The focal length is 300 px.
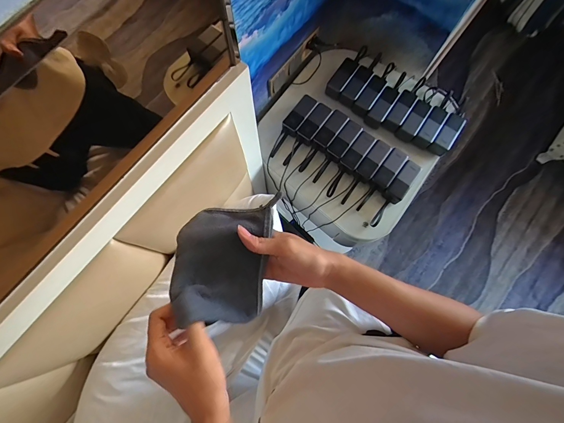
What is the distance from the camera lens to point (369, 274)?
0.359 m

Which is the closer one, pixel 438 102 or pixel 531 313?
pixel 531 313

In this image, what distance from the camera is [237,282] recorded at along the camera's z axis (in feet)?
1.119

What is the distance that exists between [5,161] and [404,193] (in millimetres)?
1029

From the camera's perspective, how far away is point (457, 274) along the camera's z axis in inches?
51.29

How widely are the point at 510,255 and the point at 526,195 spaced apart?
286 millimetres

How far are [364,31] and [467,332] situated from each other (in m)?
0.971

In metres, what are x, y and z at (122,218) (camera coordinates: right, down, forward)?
(-0.274, 0.012, 0.520)

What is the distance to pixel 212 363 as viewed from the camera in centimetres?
29.9

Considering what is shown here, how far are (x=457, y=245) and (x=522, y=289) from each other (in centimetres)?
27.8

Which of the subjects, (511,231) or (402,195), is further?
(511,231)

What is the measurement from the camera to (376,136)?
1.001 m

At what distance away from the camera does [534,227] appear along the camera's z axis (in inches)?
50.84

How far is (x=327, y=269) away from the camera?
0.344 meters

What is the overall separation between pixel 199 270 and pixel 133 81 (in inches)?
67.26

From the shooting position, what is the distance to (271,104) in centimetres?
100.9

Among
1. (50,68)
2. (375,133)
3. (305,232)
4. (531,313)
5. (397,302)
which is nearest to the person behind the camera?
(531,313)

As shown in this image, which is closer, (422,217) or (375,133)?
(375,133)

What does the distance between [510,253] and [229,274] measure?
1.395 m

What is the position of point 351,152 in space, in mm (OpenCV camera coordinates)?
(214, -181, 923)

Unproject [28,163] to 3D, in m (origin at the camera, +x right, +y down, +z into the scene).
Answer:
(-0.637, -0.121, 0.756)

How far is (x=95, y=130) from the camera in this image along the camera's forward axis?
3.331 feet

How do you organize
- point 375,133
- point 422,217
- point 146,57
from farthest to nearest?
point 146,57 → point 422,217 → point 375,133
